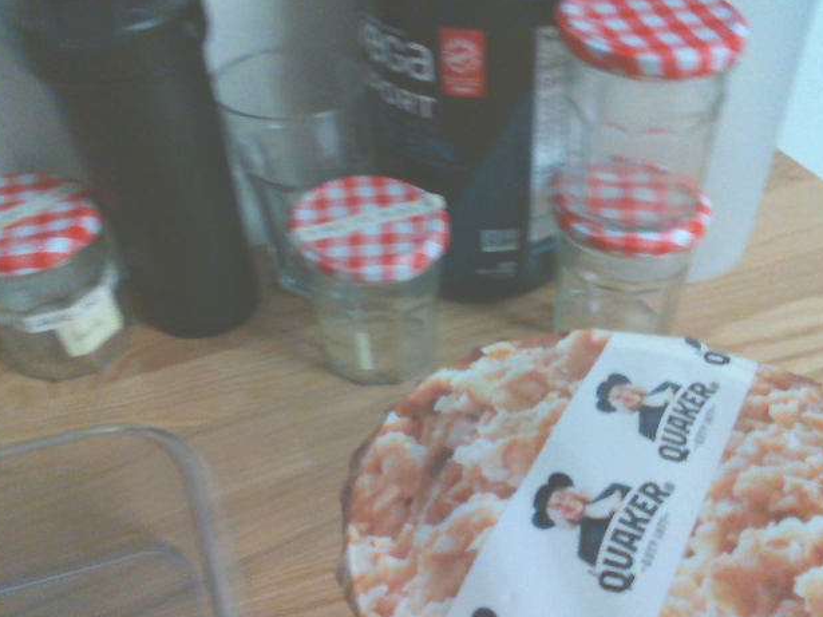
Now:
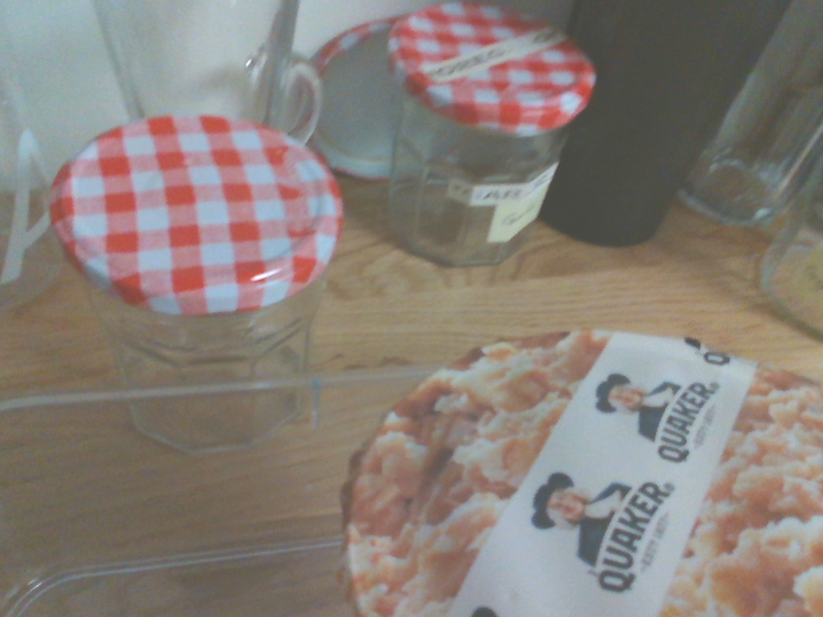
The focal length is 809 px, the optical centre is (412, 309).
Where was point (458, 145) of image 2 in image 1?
out of view
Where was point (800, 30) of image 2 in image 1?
[268, 151]
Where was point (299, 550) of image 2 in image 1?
out of view
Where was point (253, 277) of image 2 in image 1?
out of view
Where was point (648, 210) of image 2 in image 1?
[212, 305]
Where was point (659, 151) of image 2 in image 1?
[183, 263]
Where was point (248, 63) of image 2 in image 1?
out of view
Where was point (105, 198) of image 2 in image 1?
out of view
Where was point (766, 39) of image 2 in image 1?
[213, 170]
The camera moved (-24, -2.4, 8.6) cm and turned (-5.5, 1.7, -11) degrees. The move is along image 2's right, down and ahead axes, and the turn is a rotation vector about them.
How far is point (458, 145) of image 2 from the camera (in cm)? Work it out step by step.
Same point in image 1: out of view, so can't triangulate
Depth by eye ≈ 32.7 cm
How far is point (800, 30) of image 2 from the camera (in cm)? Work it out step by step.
Same point in image 1: (268, 151)
Lens distortion: small
With the camera's turn undone = (268, 151) rotated by (5.5, -1.7, 11) degrees = (281, 40)
Shift in x = 281 - 800 = -519 px
Pixels from centre = 281 - 412 = -131 px
Depth = (focal length * move right - pixels from centre * move ahead) / shift = (809 * (-24) - (-131) * 8.6) / (-519) = (-19416 - (-1126.6)) / (-519) = -18289.4 / (-519) = 35.2 cm
